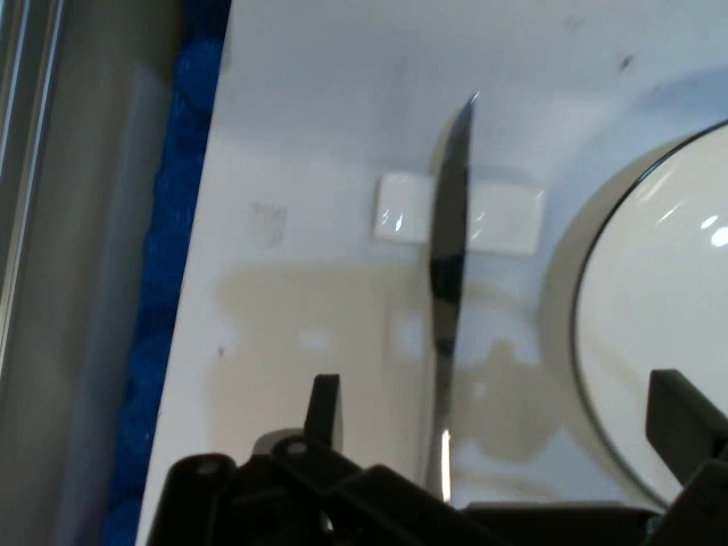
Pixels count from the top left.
Q: Judging from the image, how far is the surface at <672, 362> from the surface at <520, 211>? No need to be exact.
A: About 9 centimeters
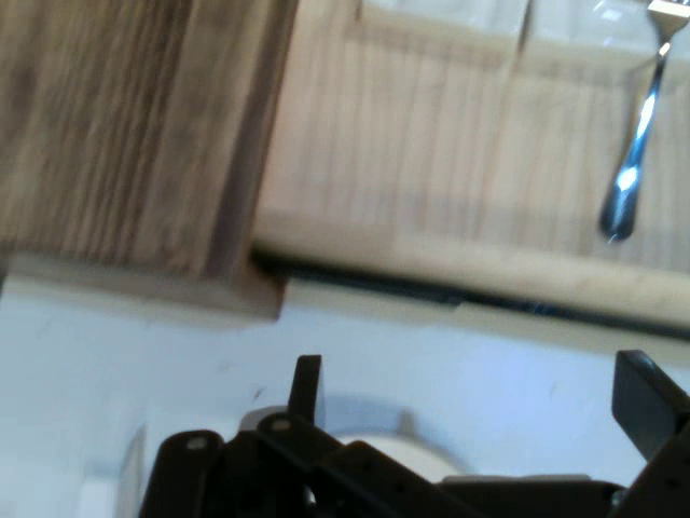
Q: Judging from the image, how far is the surface at <611, 144> from the surface at <133, 162>? No need to be exact.
A: About 29 centimeters
